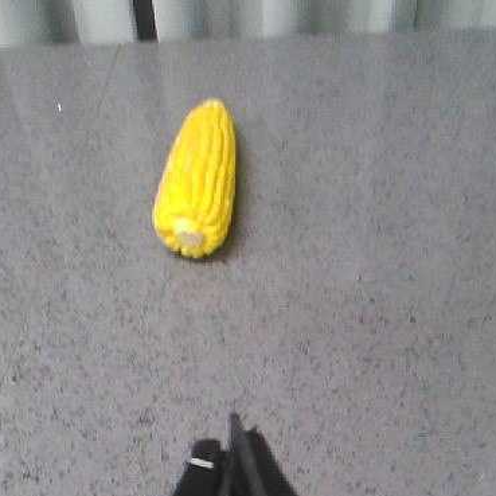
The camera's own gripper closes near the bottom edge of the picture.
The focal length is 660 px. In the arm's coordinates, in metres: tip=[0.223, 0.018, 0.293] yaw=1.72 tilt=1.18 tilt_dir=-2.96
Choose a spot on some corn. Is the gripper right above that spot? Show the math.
Corn: at (192, 209)
Where the gripper would land: below the image
Error right in the image ≈ -0.034 m
Error up in the image ≈ 0.285 m
Image right, in the arm's axes = (cos(yaw), sin(yaw)) = (cos(1.72), sin(1.72)) = (-0.149, 0.989)
Image up, in the arm's axes = (-sin(yaw), cos(yaw)) = (-0.989, -0.149)
Move = error right * image right + error up * image up = -0.034 * (-0.149, 0.989) + 0.285 * (-0.989, -0.149) = (-0.277, -0.076) m
New position = tip + move = (0.223, 0.018) + (-0.277, -0.076) = (-0.054, -0.058) m
Distance to move = sqrt((-0.277)^2 + (-0.076)^2) = 0.287 m
Lined up (within 0.02 m)? 0.287 >= 0.02, so no
